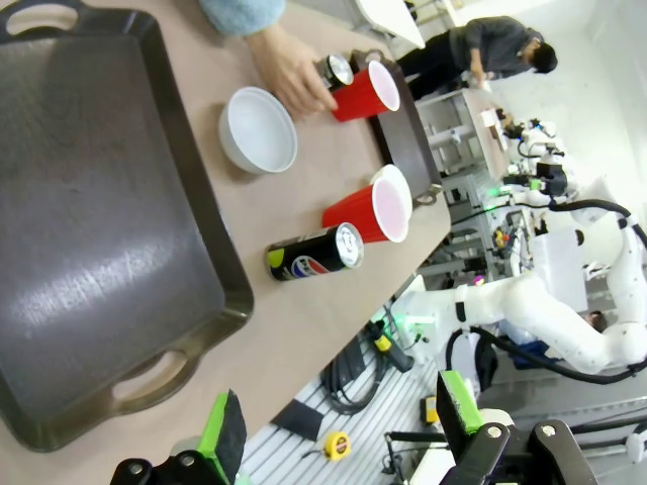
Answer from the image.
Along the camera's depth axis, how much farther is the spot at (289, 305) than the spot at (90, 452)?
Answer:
0.275 m.
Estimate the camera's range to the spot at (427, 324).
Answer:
1.130 m.
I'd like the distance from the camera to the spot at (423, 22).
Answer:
3.285 m.
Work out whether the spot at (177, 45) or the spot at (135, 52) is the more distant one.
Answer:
The spot at (177, 45).
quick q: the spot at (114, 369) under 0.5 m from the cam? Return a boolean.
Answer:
True
